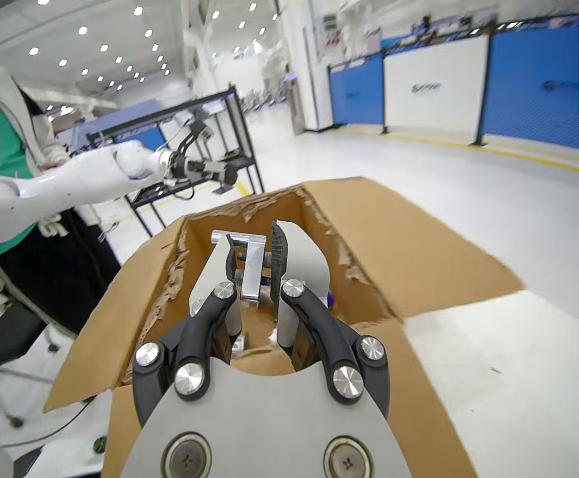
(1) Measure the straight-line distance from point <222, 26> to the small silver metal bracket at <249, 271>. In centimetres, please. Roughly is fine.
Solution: 620 cm
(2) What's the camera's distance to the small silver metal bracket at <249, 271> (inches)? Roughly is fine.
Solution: 5 in
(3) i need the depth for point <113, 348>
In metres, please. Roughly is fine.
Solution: 0.22 m
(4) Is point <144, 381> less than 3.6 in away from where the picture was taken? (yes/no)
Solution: yes
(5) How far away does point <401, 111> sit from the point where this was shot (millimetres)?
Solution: 3082 mm
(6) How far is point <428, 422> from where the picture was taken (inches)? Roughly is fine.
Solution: 5 in
